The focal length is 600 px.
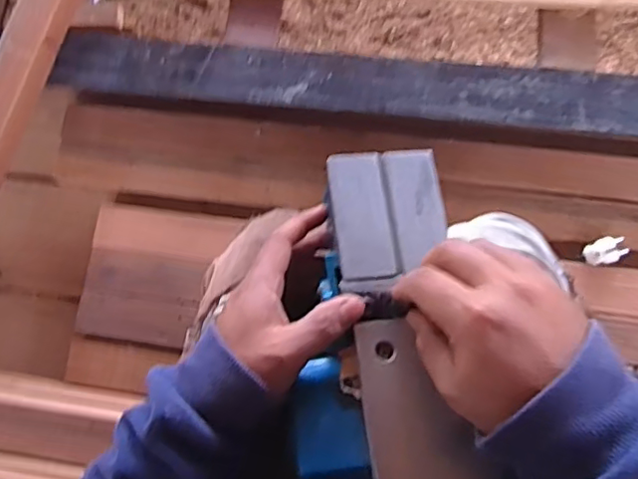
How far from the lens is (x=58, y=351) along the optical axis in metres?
1.02

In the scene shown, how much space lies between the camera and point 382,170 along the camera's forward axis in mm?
420

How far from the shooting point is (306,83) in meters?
0.95

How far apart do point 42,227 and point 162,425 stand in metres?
0.80

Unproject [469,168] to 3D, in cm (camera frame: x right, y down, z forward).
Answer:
(24.7, -12.0, 99.6)

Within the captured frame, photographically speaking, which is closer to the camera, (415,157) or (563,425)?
(563,425)

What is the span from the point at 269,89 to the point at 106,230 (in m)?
0.35

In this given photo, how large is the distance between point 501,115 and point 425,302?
27.21 inches

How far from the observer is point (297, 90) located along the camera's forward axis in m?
0.94

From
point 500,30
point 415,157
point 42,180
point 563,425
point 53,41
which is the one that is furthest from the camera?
point 500,30

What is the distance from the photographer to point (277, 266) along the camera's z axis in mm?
397

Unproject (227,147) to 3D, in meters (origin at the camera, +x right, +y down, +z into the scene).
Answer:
(-0.158, -0.158, 1.006)

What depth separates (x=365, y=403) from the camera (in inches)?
14.49

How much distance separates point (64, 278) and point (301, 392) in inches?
31.49

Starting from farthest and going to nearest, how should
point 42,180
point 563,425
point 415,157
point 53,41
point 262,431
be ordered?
point 42,180
point 53,41
point 415,157
point 262,431
point 563,425

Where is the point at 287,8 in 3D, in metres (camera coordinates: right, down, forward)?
(-0.109, -0.769, 1.937)

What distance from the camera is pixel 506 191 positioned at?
38.88 inches

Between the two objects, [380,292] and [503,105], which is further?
[503,105]

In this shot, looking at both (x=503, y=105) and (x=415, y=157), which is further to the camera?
(x=503, y=105)

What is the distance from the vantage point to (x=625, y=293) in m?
0.91

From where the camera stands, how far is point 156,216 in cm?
101.3

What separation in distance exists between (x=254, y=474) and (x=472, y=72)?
750mm

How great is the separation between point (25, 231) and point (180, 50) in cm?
42.0
